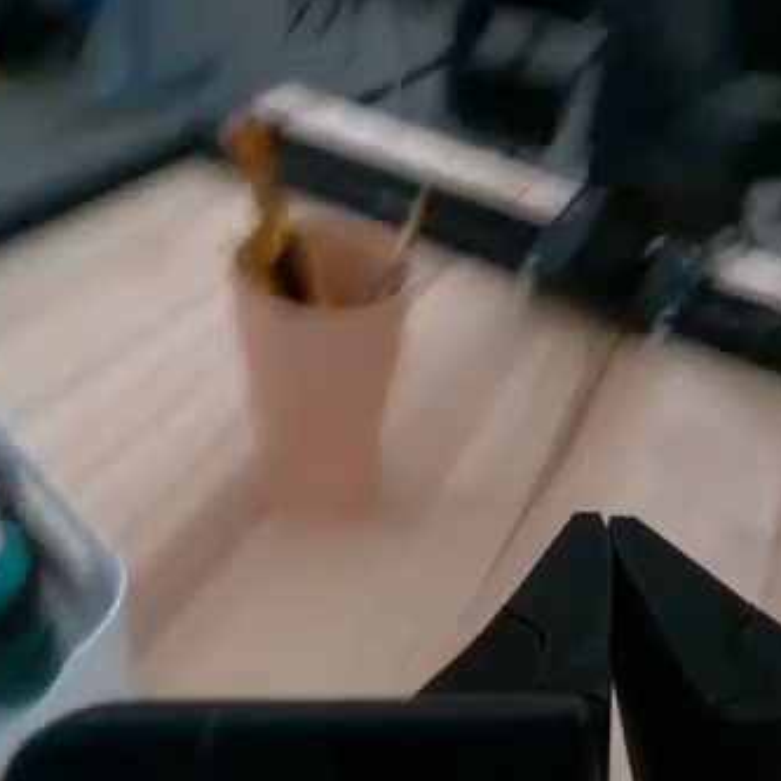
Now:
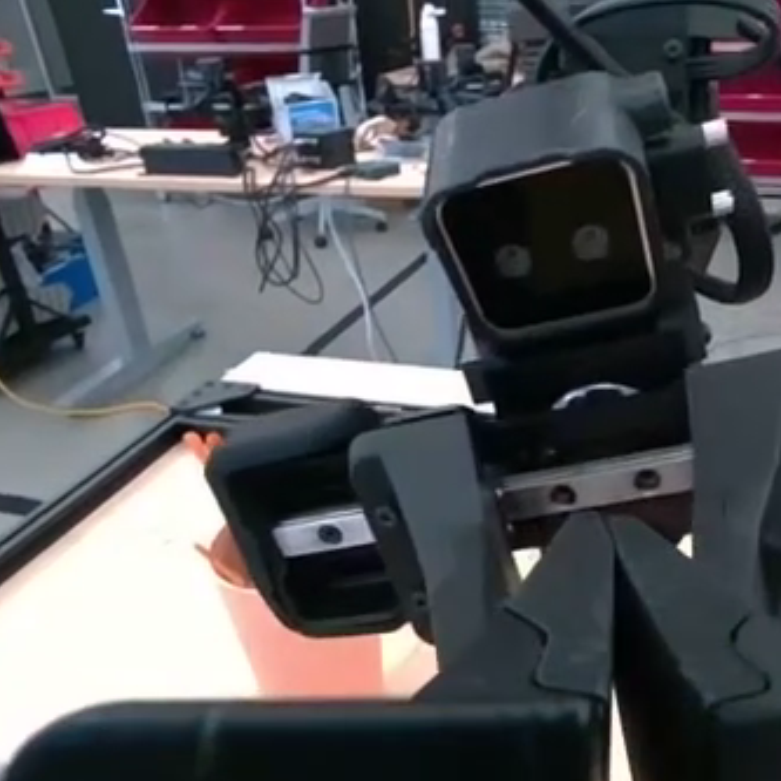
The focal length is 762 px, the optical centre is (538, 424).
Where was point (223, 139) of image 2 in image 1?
out of view
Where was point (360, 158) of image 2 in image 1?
out of view
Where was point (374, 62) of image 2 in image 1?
out of view
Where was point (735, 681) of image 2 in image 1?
on the gripper
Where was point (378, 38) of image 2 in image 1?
out of view
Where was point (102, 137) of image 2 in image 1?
out of view
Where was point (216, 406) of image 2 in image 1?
[239, 127]
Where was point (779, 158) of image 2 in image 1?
out of view
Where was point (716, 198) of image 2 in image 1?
moved
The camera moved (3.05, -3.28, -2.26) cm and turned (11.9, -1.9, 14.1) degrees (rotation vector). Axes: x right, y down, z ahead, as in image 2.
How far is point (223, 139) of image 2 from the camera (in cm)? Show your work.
Match in image 1: out of view, so can't triangulate
Depth ≈ 217.3 cm
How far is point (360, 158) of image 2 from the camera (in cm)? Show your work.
Match in image 1: out of view, so can't triangulate
Depth ≈ 211.9 cm
